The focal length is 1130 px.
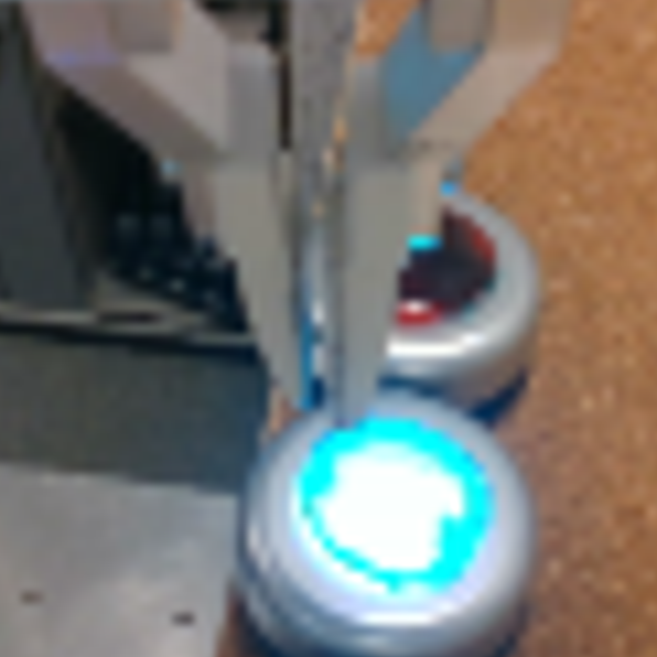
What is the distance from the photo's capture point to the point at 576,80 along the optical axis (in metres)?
0.409

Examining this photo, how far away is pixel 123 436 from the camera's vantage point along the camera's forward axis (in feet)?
6.256

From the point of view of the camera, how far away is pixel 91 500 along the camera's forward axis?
798 mm

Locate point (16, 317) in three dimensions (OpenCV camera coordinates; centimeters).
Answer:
(-53.9, -1.8, 197.8)

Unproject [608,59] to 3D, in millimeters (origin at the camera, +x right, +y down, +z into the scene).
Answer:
(102, -99, 417)

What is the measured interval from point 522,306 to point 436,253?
27 millimetres

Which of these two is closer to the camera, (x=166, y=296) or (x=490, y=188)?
(x=490, y=188)

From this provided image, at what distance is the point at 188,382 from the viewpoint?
77.80 inches

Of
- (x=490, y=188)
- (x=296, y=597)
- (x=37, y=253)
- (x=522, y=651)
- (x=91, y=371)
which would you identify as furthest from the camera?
(x=91, y=371)

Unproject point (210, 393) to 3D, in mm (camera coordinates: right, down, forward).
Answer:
(-205, 112, 1961)

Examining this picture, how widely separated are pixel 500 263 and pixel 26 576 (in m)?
0.557

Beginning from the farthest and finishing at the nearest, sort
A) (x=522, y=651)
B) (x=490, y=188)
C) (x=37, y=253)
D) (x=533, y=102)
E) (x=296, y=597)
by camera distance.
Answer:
(x=37, y=253)
(x=533, y=102)
(x=490, y=188)
(x=522, y=651)
(x=296, y=597)

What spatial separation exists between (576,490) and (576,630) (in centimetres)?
4.0

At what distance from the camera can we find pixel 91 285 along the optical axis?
1969 mm

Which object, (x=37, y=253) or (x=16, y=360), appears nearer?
(x=37, y=253)

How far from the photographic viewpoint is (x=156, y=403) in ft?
6.394

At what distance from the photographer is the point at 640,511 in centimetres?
29.4

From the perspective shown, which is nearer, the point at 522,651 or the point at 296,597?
the point at 296,597

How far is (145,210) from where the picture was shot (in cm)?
197.0

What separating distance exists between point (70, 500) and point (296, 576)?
1.935 ft

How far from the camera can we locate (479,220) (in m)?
0.305

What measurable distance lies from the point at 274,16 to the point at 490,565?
143.6cm

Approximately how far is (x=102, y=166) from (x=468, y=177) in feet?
5.375
